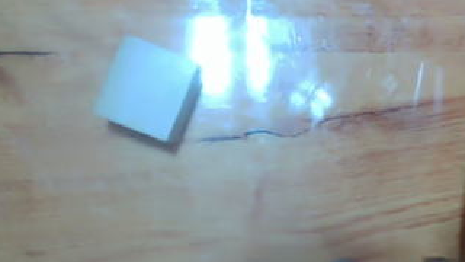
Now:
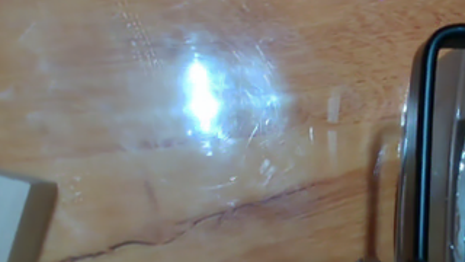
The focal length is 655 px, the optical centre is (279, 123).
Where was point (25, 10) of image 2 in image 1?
out of view
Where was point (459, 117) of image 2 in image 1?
out of view
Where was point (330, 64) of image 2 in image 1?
out of view
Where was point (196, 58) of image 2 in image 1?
out of view
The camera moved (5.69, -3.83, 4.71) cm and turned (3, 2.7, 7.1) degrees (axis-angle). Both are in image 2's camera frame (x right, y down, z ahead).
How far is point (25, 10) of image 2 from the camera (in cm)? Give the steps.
In image 1: out of view, so can't triangulate
Estimated depth: about 38.8 cm
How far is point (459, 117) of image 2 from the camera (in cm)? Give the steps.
In image 1: out of view, so can't triangulate
Estimated depth: about 27.8 cm
